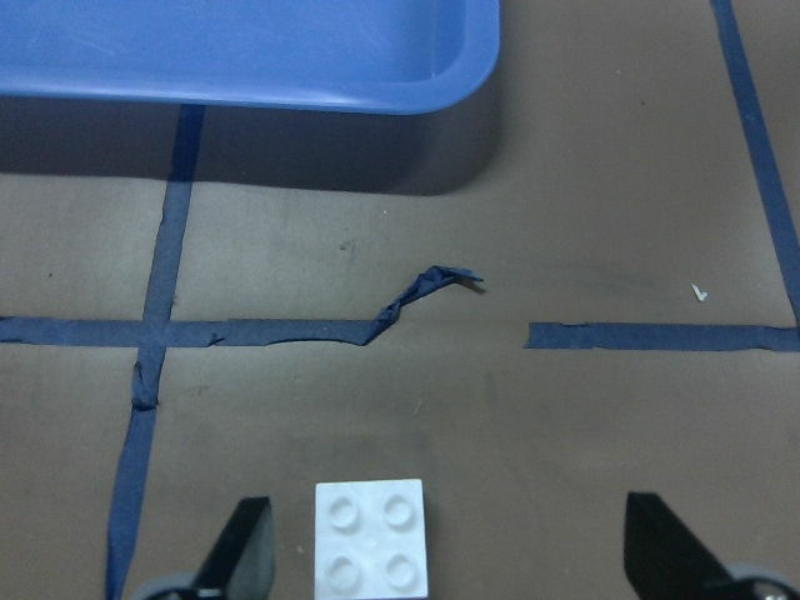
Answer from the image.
**Approach-axis distance from fingertips to the blue tray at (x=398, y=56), please. Tell me briefly.**
About 11.5 cm, forward only.

**Across and up/down, how far is the blue tray from where the TCP is pointing? Tell me briefly.**
1.4 cm left and 15.4 cm up.

**lateral offset of the block from the gripper fingers? Tell me briefly.**
Should be 2.1 cm left.

**In the camera on the hand, the block is how much up or down from the gripper center line? Tell me briefly.**
Target offset 1.7 cm down.

